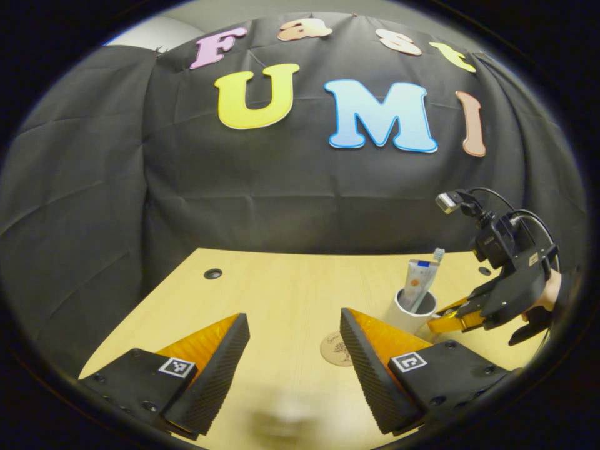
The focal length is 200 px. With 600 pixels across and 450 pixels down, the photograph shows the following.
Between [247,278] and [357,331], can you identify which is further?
[247,278]

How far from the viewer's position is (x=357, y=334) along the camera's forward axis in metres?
0.101

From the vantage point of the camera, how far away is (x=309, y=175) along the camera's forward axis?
630 mm

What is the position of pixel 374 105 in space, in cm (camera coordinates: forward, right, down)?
(52.2, 25.7, -45.7)

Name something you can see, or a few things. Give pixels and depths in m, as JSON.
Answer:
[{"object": "black cloth wall", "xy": [277, 187], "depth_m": 0.646}]

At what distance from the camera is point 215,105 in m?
0.524

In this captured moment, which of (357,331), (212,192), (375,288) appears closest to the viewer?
(357,331)

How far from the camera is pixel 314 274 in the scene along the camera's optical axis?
1.793 feet

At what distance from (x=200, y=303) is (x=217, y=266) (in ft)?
0.613

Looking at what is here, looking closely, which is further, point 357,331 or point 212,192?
point 212,192

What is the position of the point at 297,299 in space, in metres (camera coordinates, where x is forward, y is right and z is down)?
(0.445, -0.004, 0.203)

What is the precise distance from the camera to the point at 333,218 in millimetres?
683

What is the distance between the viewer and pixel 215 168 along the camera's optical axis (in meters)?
0.616

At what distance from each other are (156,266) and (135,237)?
0.734 feet

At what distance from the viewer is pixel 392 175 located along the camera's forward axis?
0.600 metres

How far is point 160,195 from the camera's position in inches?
25.58

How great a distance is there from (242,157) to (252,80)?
0.332 m

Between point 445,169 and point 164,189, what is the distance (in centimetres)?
107.0
